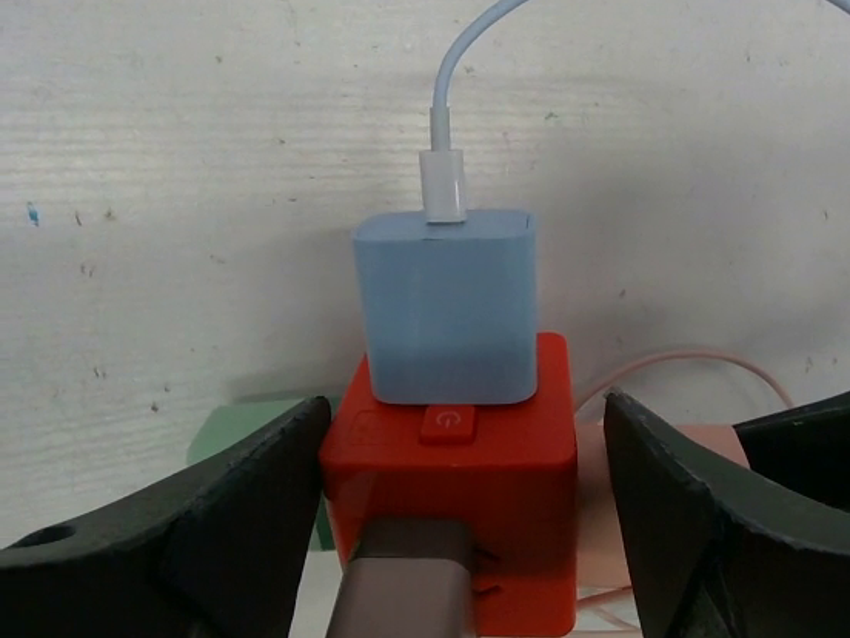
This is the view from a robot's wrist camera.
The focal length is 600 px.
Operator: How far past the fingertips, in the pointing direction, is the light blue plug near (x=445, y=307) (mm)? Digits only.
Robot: 10
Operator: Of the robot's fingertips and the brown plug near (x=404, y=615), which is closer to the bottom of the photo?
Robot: the brown plug near (x=404, y=615)
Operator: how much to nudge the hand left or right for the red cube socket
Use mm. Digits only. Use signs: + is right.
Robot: +13
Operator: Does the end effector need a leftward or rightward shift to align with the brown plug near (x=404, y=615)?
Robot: left
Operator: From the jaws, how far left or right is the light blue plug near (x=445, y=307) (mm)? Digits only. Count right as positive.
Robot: -5
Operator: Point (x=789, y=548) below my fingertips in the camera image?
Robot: yes
